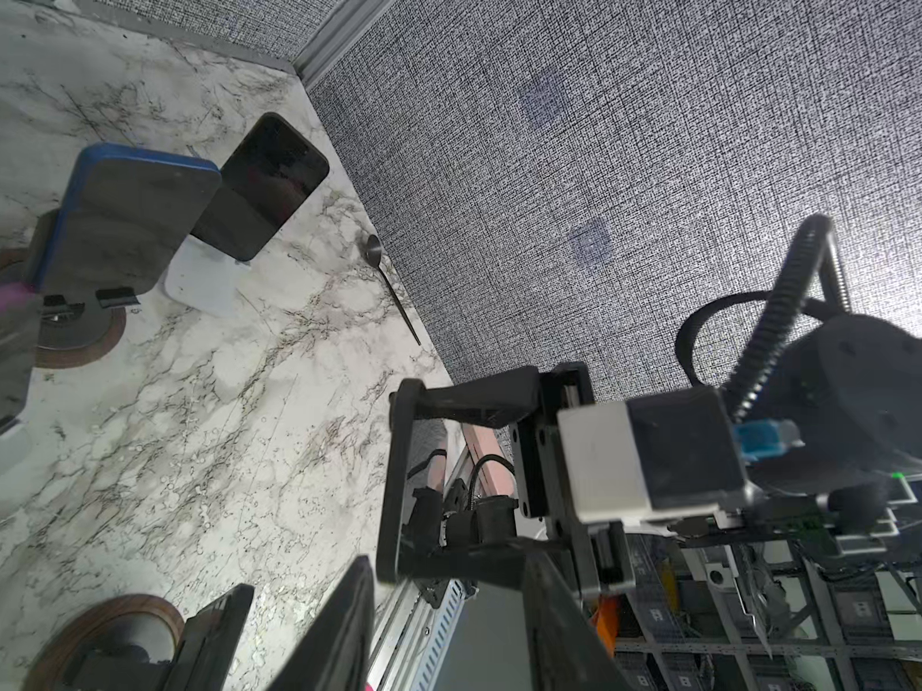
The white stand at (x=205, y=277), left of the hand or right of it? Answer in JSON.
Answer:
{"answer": "left"}
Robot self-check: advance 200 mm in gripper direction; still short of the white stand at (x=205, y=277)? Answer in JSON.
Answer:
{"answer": true}
